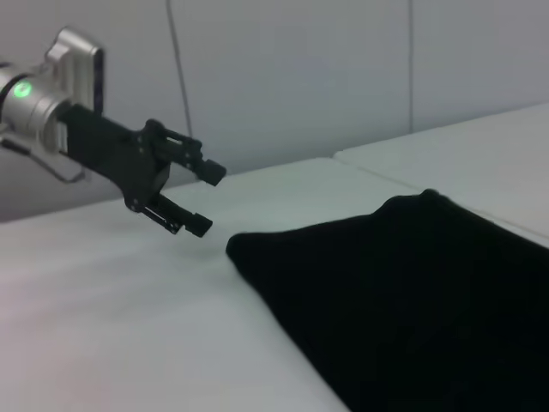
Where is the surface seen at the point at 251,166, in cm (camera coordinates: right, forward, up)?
(-4.7, 87.9, 6.8)

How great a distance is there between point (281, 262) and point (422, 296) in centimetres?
13.3

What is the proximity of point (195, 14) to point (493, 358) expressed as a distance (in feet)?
2.060

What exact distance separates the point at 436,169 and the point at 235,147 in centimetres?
32.2

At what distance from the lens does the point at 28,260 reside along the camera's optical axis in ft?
1.837

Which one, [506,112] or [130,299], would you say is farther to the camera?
[506,112]

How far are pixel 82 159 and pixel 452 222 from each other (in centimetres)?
36.4

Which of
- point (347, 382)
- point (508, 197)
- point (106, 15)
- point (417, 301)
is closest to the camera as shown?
point (347, 382)

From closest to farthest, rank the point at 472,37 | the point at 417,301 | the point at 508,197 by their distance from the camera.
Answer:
the point at 417,301 → the point at 508,197 → the point at 472,37

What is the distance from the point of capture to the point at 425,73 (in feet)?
3.040

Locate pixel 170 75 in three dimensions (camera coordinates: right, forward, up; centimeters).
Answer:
(-16.4, 78.3, 19.8)

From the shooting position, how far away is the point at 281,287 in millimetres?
444

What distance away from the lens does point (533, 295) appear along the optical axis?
0.406 m

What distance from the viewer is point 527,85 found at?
3.310ft

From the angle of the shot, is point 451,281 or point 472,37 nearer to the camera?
point 451,281

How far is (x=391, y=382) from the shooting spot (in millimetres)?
324

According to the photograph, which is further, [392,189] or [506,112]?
[506,112]

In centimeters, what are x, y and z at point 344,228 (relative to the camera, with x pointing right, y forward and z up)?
(6.8, 54.2, -2.3)

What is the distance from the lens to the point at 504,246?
0.485 meters

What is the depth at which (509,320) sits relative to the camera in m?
0.377

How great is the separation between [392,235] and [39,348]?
33.1cm

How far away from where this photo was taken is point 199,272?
0.497m

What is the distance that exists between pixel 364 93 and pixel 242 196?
1.103 ft
